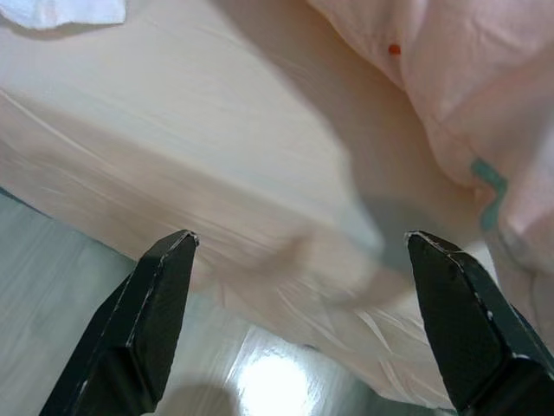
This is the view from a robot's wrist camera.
viewer distance to the spot at pixel (238, 151)	24 cm
depth difference (the spot at pixel (119, 68) farther than the spot at pixel (459, 256))	19 cm
nearest pick (the spot at pixel (349, 15), the spot at pixel (60, 257))	The spot at pixel (349, 15)
the spot at pixel (93, 74) distance from viewpoint	28 cm
